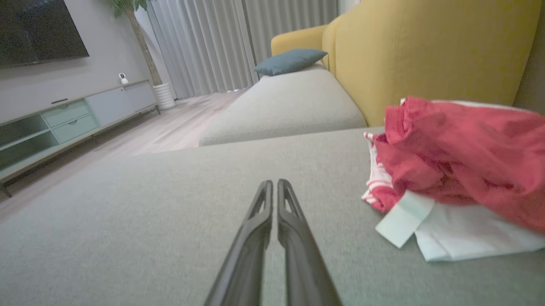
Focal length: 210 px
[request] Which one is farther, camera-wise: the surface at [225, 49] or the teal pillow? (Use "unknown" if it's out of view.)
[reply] I'd go with the surface at [225, 49].
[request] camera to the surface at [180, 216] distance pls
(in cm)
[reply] Estimated at 27 centimetres.
